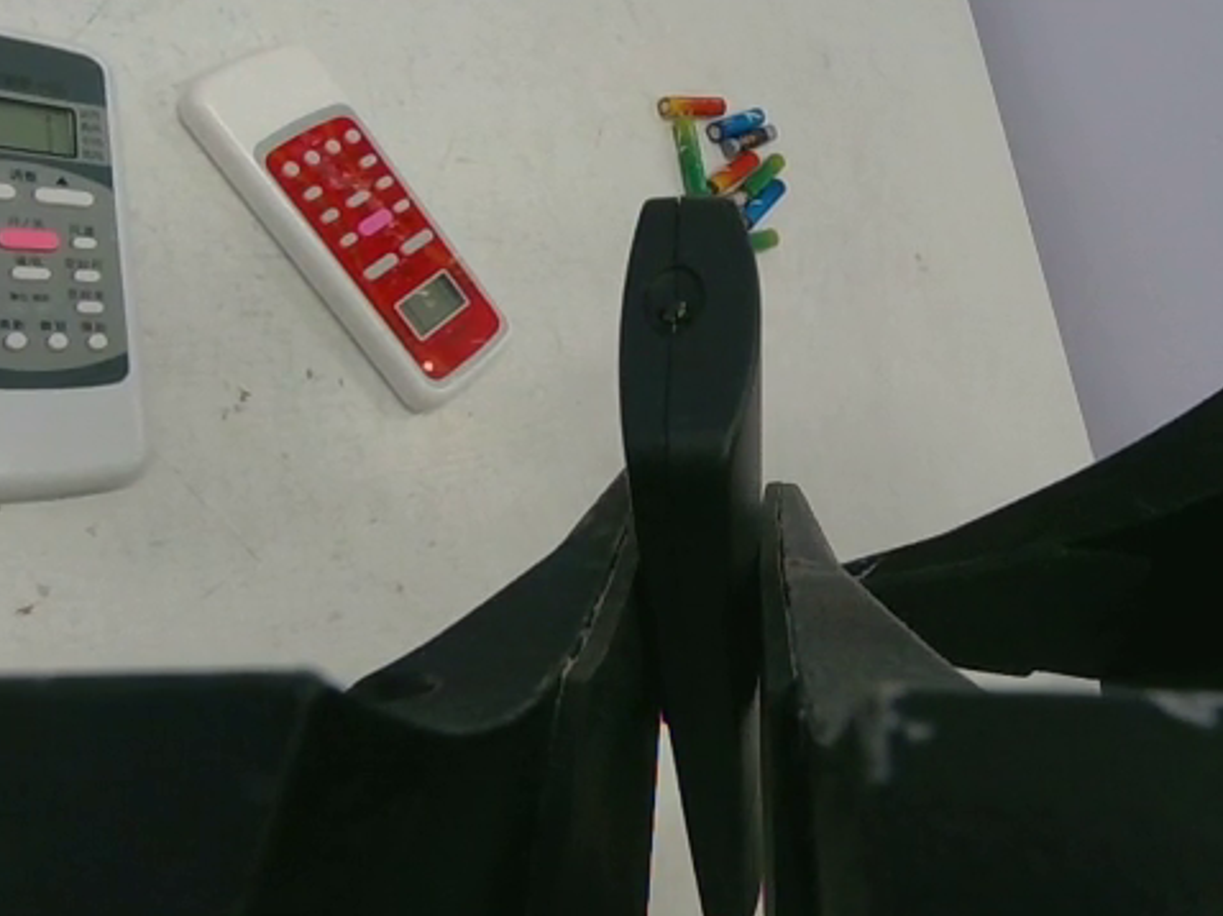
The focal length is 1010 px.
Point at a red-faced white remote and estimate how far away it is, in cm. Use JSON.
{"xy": [277, 126], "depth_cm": 33.7}
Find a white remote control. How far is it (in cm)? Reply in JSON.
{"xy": [39, 420], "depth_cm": 26.8}
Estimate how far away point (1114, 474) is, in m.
0.177
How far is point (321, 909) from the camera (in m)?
0.039
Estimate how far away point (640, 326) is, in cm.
9.1
